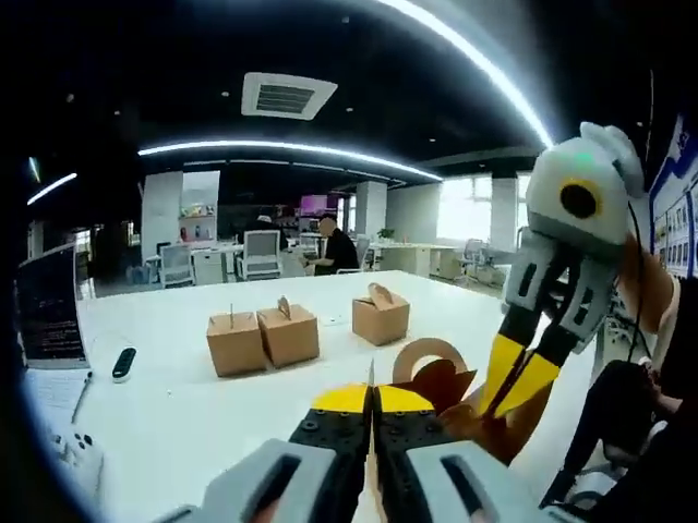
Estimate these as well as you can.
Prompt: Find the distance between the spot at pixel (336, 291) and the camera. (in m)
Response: 0.916m

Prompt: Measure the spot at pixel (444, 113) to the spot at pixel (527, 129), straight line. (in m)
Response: 1.234m

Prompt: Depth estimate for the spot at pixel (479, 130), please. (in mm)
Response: 2488mm

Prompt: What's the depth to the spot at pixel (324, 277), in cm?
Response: 117.6cm

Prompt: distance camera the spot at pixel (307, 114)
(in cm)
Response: 218.3cm

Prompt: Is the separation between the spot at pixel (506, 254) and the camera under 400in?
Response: yes

